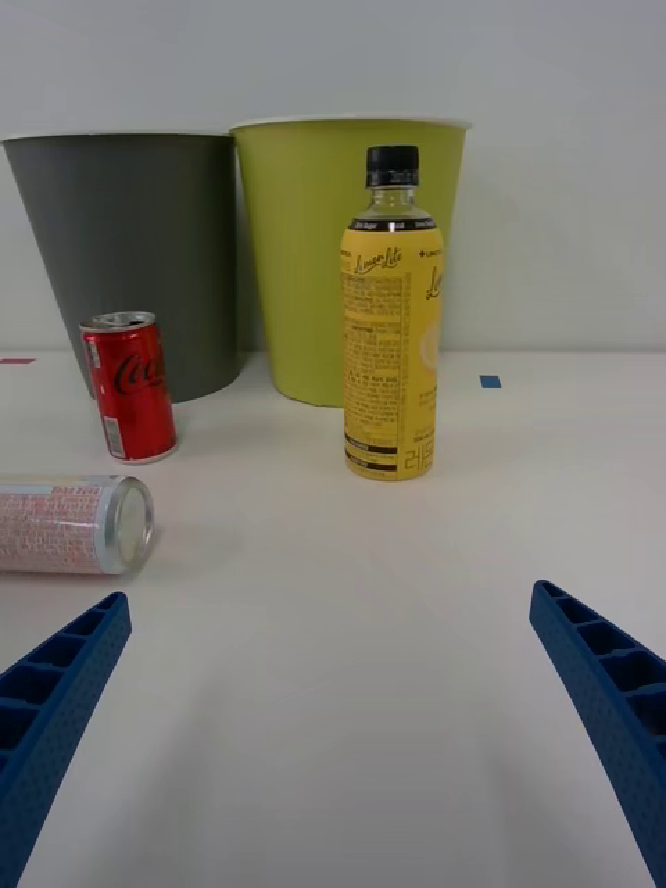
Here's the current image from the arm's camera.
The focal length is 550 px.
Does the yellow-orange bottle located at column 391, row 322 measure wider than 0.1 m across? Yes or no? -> No
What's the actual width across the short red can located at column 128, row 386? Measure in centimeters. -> Approximately 5.0 cm
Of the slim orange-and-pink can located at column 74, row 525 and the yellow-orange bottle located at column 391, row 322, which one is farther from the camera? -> The yellow-orange bottle
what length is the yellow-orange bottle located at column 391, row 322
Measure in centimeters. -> Approximately 19.4 cm
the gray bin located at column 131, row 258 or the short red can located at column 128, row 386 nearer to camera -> The short red can
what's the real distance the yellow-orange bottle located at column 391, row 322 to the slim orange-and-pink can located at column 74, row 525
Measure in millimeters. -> Approximately 207 mm
